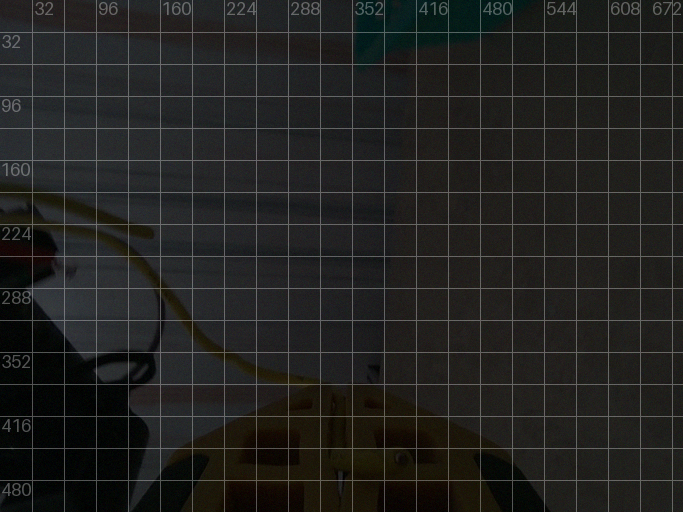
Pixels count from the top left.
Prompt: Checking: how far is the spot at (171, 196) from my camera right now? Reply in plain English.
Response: Estimated at 0.595 meters.

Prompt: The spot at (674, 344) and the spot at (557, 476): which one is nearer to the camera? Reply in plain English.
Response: I'd say the spot at (674, 344).

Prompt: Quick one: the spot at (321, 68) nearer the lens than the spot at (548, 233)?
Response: no

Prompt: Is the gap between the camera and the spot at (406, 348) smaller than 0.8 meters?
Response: yes

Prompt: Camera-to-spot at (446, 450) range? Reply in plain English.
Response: Maybe 0.064 meters.

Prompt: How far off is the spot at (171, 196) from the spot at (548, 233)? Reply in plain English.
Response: I'd say 0.498 meters.

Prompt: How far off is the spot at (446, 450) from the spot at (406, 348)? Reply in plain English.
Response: Straight line: 0.469 meters.

